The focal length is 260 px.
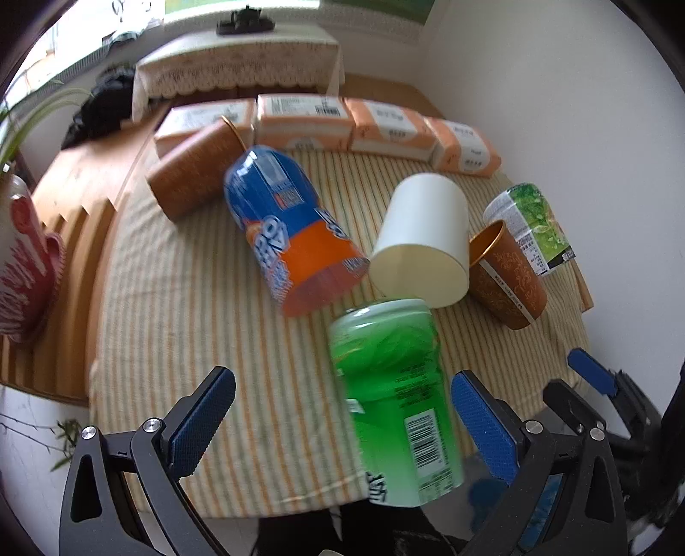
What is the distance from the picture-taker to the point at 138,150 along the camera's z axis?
62.2cm

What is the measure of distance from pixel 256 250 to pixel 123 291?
5.19 inches

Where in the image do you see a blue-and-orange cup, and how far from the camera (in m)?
(291, 231), 0.150 m

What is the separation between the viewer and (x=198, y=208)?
214mm

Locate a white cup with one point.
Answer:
(421, 239)

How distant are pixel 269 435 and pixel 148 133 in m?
1.131

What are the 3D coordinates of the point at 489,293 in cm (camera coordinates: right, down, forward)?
(12.4, 0.2, 20.1)

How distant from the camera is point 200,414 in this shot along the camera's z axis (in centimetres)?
7.6

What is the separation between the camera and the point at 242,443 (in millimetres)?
145

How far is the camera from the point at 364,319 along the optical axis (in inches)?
5.39

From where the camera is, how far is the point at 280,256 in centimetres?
14.9

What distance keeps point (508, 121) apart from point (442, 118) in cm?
44.6

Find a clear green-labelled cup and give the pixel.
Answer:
[530, 222]

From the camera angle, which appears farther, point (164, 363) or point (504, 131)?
point (504, 131)

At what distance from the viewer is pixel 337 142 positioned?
0.277m

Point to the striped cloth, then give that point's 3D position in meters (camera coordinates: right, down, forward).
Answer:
(192, 299), at (-0.116, 0.006, 0.179)

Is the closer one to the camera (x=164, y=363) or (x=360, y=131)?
(x=164, y=363)

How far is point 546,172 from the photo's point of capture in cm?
70.0

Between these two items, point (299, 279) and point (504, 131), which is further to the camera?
point (504, 131)

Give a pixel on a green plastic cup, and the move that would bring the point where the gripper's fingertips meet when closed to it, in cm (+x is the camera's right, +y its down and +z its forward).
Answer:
[394,402], offset (2.6, 2.1, -0.7)

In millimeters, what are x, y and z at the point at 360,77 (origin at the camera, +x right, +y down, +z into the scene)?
(97, -1291, 1201)

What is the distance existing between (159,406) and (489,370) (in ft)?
0.892
